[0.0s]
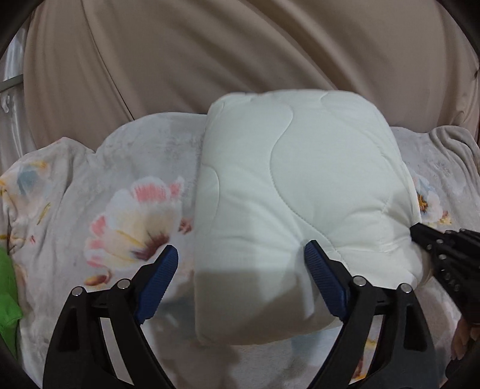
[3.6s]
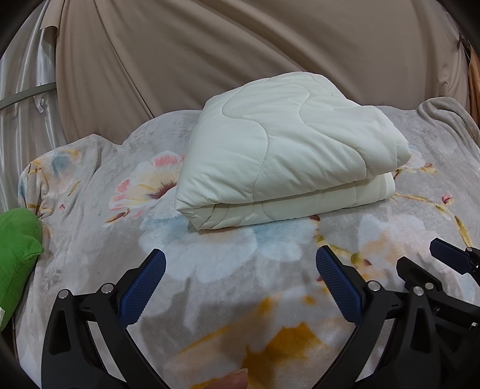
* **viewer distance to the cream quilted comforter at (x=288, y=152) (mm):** 134
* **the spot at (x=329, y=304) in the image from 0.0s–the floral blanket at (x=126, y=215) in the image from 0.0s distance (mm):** 272
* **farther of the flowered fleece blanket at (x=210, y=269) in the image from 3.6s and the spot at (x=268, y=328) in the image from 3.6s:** flowered fleece blanket at (x=210, y=269) in the image from 3.6s
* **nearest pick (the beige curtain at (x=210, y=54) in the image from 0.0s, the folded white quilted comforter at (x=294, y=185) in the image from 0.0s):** folded white quilted comforter
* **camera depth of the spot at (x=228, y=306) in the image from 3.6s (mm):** 129
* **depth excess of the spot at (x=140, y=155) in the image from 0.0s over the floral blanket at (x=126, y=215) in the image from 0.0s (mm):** 74
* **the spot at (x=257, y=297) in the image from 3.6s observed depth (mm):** 132
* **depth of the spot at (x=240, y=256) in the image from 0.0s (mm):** 105
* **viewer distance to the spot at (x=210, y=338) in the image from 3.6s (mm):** 108
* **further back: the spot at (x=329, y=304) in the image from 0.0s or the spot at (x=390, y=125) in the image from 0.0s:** spot at (x=390, y=125) in the image from 0.0s
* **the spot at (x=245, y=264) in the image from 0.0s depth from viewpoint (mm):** 102
